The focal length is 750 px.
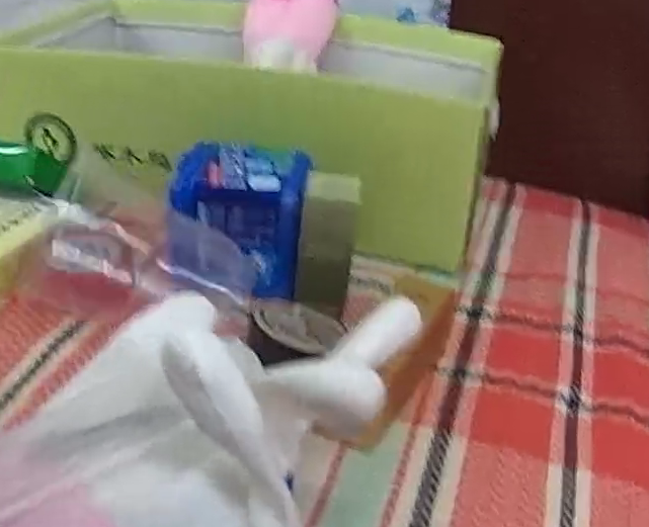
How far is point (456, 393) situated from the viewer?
0.297 m

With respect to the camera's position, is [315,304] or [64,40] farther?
[64,40]

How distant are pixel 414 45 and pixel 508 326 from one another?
217 millimetres

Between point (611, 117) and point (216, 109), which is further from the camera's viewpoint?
point (611, 117)

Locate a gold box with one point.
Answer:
(420, 353)

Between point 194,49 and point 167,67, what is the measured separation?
0.547 ft

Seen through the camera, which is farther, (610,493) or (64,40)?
(64,40)

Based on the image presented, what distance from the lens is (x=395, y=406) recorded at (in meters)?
0.282

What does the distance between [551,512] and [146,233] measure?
0.206 meters

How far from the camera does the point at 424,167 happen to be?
0.351 m

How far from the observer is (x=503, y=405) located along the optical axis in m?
0.294

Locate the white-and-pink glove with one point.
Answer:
(149, 504)

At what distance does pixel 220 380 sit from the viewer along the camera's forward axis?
0.529 ft

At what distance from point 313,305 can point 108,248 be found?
94 millimetres

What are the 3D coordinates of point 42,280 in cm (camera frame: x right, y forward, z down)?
(-12.6, 32.1, 0.6)

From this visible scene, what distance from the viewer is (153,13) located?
516mm

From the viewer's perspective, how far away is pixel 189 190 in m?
0.320

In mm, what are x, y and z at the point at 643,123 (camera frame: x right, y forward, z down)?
(219, 474, -98)

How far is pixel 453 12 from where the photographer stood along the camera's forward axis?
483mm
